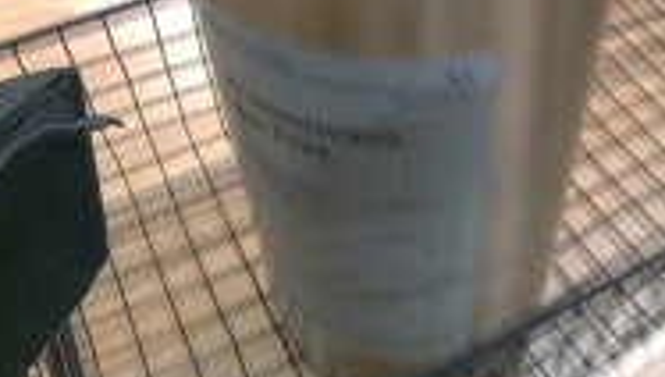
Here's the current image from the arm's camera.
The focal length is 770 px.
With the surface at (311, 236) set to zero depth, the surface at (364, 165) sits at -2.7 cm.
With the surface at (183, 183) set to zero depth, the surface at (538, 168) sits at -13.0 cm.
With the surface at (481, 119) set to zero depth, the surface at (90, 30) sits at 21.1 cm.
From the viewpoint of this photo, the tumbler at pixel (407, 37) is 12.2 cm away.
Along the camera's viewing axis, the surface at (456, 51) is 12.5 cm out.
